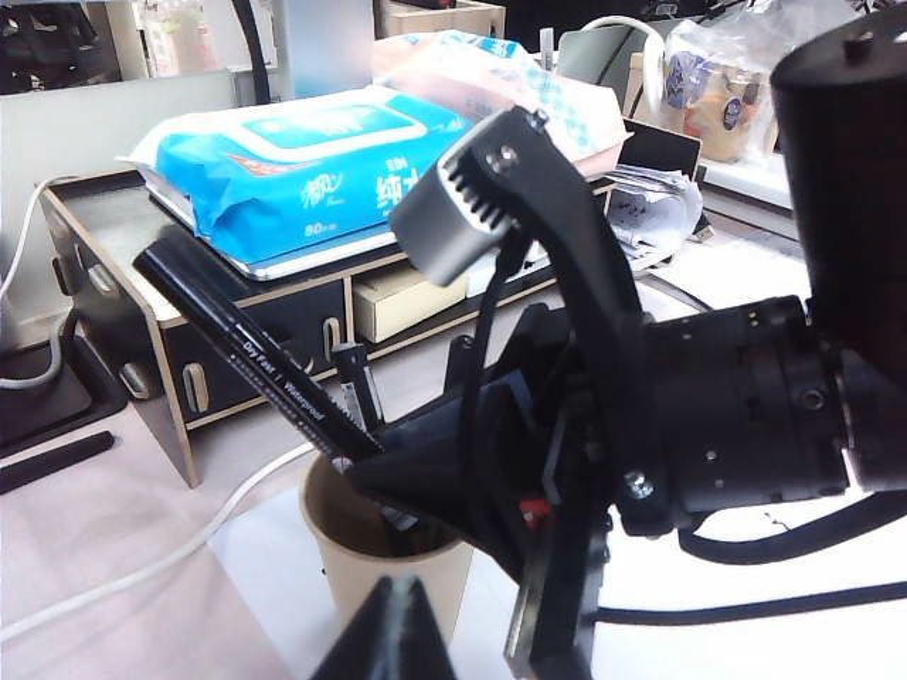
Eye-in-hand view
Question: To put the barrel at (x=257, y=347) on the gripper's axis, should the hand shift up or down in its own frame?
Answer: Move down.

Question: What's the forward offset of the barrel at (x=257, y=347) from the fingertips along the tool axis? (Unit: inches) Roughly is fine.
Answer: About 5 in.

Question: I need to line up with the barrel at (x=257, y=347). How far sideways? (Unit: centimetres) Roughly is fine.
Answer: Close to 6 cm to the left.

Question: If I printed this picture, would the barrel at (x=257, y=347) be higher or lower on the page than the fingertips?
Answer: The barrel at (x=257, y=347) is higher in the picture.

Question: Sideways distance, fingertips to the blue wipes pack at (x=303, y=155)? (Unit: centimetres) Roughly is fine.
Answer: 8 cm to the left, roughly.

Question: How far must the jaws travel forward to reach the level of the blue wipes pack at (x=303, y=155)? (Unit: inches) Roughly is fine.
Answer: Looks like 12 in.

